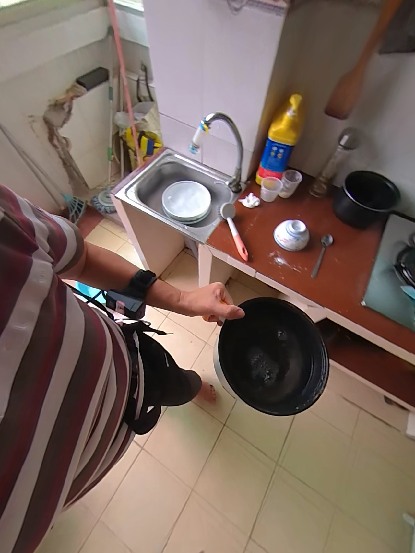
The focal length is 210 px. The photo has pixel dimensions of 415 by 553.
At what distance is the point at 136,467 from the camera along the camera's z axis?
1.049 meters

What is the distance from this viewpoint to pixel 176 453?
1.092m

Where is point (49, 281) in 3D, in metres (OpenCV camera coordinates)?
(-0.149, 0.005, 0.202)

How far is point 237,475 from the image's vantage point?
1.054m

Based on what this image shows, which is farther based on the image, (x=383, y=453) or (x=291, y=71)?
(x=383, y=453)

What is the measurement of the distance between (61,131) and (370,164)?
5.983 ft

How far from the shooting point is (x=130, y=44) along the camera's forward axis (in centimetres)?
146.5

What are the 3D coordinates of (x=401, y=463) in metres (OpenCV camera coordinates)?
(0.992, 0.957, 1.092)

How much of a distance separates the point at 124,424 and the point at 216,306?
0.851ft

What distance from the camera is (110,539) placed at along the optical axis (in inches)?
35.58

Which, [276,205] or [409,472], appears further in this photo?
[409,472]

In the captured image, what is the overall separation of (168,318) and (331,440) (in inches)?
45.09

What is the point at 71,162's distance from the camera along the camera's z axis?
5.292ft

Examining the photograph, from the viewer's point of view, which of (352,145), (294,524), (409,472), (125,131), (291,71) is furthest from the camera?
(125,131)

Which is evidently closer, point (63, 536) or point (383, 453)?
point (63, 536)

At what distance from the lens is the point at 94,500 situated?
962 millimetres

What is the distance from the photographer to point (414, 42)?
0.473 m

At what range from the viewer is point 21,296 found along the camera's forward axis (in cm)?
18.0

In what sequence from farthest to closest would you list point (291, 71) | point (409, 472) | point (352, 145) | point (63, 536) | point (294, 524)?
point (409, 472) > point (294, 524) > point (63, 536) > point (291, 71) > point (352, 145)

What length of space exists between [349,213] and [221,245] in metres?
0.466

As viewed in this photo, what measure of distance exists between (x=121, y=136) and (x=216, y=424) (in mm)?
2066

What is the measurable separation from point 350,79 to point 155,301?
2.404 feet

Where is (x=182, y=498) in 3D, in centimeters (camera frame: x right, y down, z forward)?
(-11.9, 104.9, 100.9)
